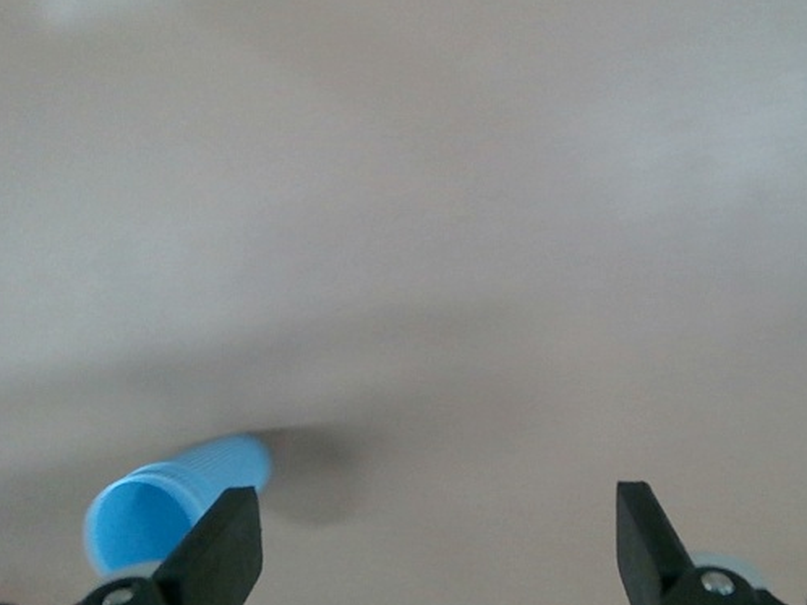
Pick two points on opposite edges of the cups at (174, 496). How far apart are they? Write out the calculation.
True size ~ 14.5 cm
Opposite edges: (87, 555), (259, 440)
Size in the image = sqrt((259 - 87)**2 + (555 - 440)**2) = 207 px
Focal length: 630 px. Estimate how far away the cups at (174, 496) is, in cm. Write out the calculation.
Distance = focal length * true size / size in the image = 630 * 14.5 / 207 = 44.1 cm
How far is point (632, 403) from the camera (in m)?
0.500
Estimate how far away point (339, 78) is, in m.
0.505
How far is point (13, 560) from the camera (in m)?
0.568
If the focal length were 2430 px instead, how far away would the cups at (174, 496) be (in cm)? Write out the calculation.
Distance = focal length * true size / size in the image = 2430 * 14.5 / 207 = 170.2 cm
